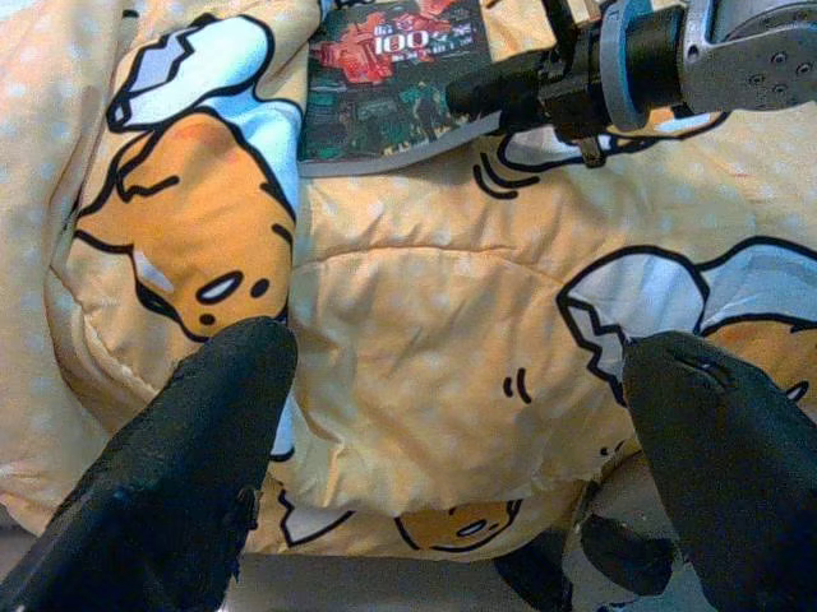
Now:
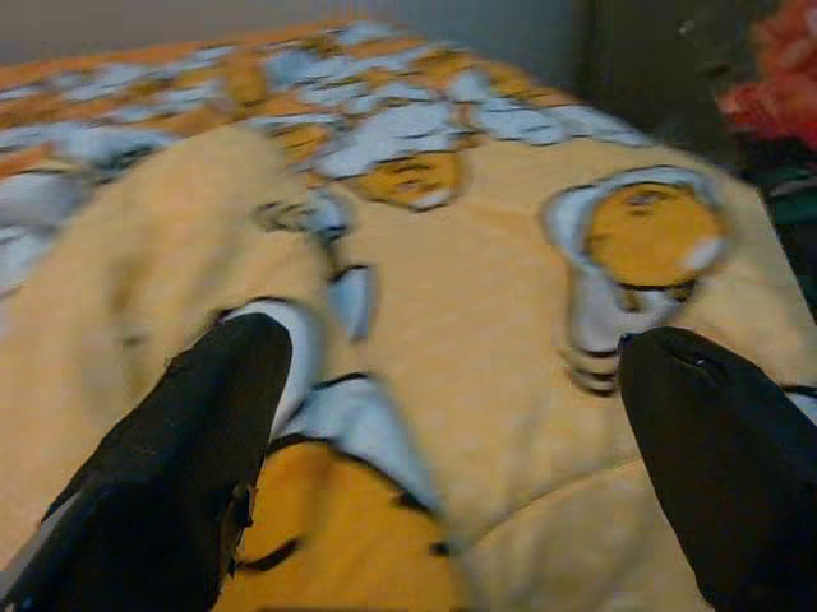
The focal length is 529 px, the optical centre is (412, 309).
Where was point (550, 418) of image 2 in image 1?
[435, 196]
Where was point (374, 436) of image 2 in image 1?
[273, 139]
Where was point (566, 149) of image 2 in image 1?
out of view
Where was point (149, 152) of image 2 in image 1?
out of view
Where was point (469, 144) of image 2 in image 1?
out of view
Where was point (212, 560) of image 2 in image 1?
on the gripper
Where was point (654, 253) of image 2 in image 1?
hidden
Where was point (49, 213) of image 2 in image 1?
out of view
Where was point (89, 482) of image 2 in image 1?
on the gripper
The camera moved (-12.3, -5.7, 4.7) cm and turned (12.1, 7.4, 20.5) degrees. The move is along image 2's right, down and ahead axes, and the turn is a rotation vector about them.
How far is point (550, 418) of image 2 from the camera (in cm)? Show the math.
In image 1: (435, 196)
Lens distortion: small
Without the rotation = (435, 196) rotated by (-12.1, -7.4, -20.5) degrees = (347, 318)
Disparity in x = 347 - 550 = -203 px
Pixels from centre = 347 - 412 = -65 px
Depth = (focal length * move right - pixels from centre * move ahead) / disparity = (529 * (-12.3) - (-65) * 4.7) / (-203) = (-6506.7 - (-305.5)) / (-203) = -6201.2 / (-203) = 30.5 cm
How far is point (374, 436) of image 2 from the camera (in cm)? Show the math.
In image 1: (273, 139)
Lens distortion: small
Without the rotation = (273, 139) rotated by (-12.1, -7.4, -20.5) degrees = (172, 320)
Disparity in x = 172 - 374 = -202 px
Pixels from centre = 172 - 412 = -240 px
Depth = (focal length * move right - pixels from centre * move ahead) / disparity = (529 * (-12.3) - (-240) * 4.7) / (-202) = (-6506.7 - (-1128)) / (-202) = -5378.7 / (-202) = 26.6 cm
